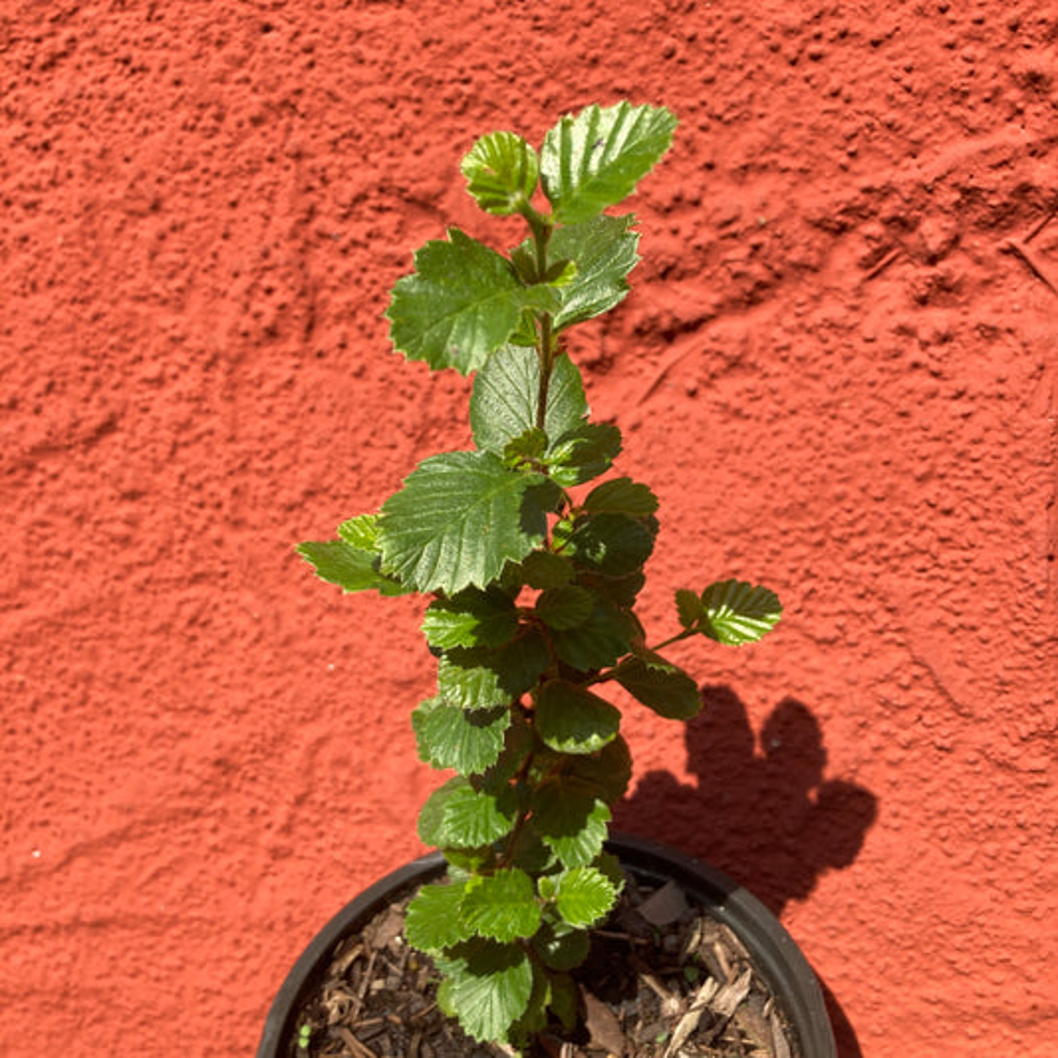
- distance from camera to the green leaf at (459, 304) (meters)? Number only.
= 0.408
- distance camera the catalina mountain mahogany plant at (529, 578)
In meters, please. Number only.
= 0.463
- Quick one: depth of the plant stem at (544, 318) (meters)? Number only.
= 0.437
- In the actual world, the plant stem at (544, 318) is how far from the catalina mountain mahogany plant at (529, 578) (meters)? Number only.
= 0.077
- How far does the surface at (485, 413) lie from the point of view of this shot (meters)? Number only.
= 0.482
- Tell me the distance between the camera and the surface at (658, 120). In meters, please. Number only.
= 0.420
